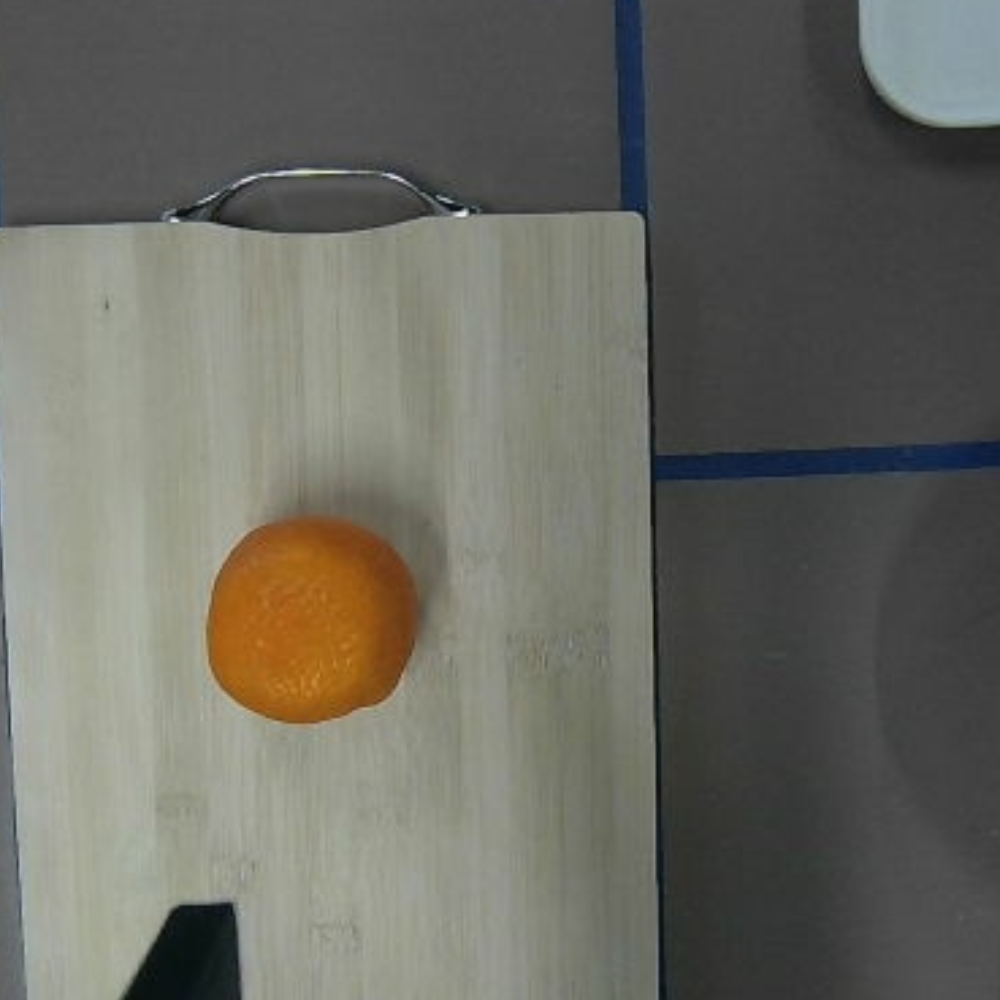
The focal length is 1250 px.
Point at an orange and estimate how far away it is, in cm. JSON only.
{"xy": [313, 621], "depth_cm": 41.2}
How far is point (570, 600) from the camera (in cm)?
46.9
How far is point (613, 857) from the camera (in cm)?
47.9
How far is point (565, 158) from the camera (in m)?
0.464
